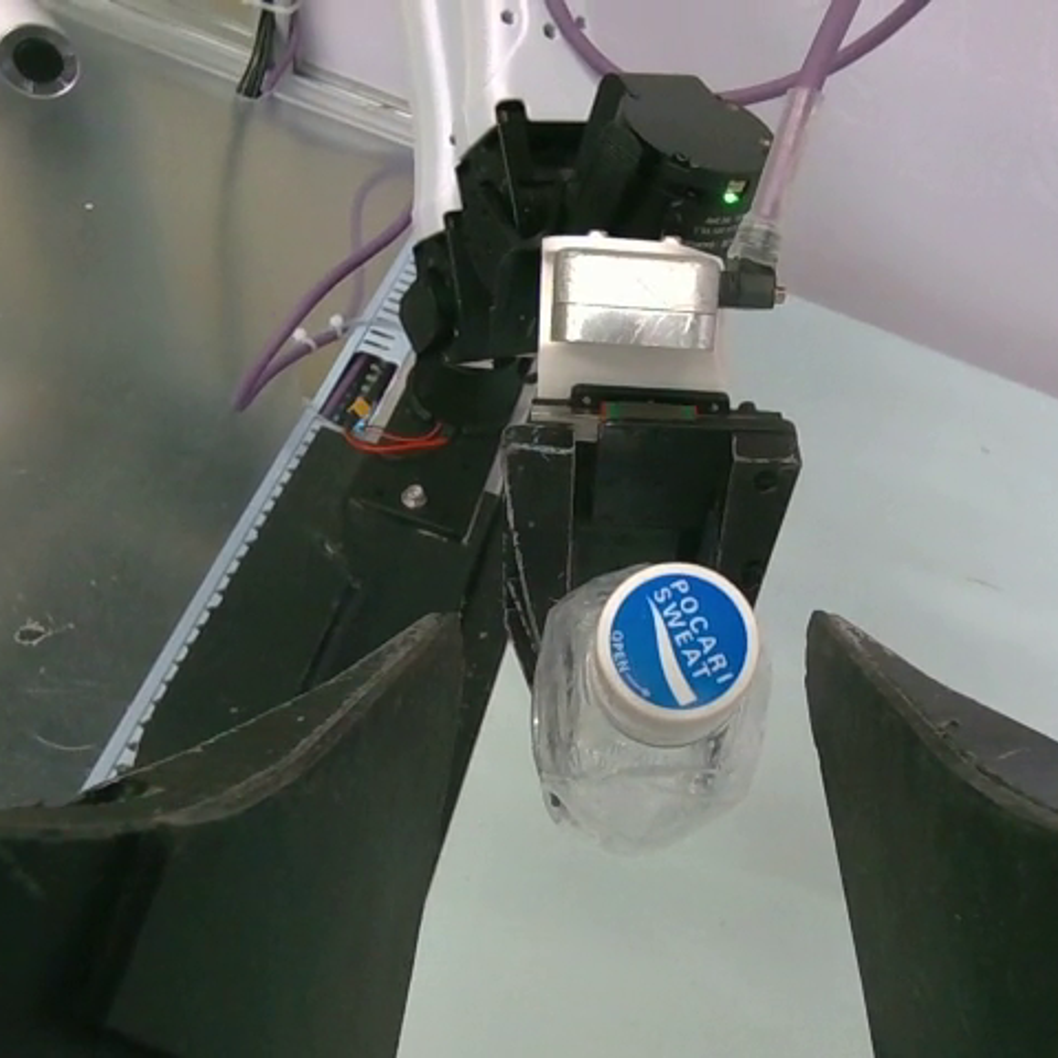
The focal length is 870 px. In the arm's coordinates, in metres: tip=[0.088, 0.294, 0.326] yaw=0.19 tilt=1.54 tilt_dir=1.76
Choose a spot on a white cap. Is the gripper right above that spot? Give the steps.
White cap: pixel (675, 638)
Where the gripper would land: (618, 652)
Gap right in the image ≈ 0.010 m
Gap up in the image ≈ 0.003 m
Image right, in the arm's axes = (cos(yaw), sin(yaw)) = (cos(0.19), sin(0.19)) = (0.982, 0.189)
Image up, in the arm's axes = (-sin(yaw), cos(yaw)) = (-0.189, 0.982)
Move = gap right · image right + gap up · image up = 0.010 · (0.982, 0.189) + 0.003 · (-0.189, 0.982) = (0.009, 0.005) m
New position = tip + move = (0.088, 0.294) + (0.009, 0.005) = (0.097, 0.299) m
Distance to move = √(0.009² + 0.005²) = 0.010 m
Lined up (within 0.02 m)? 0.010 < 0.02, so yes
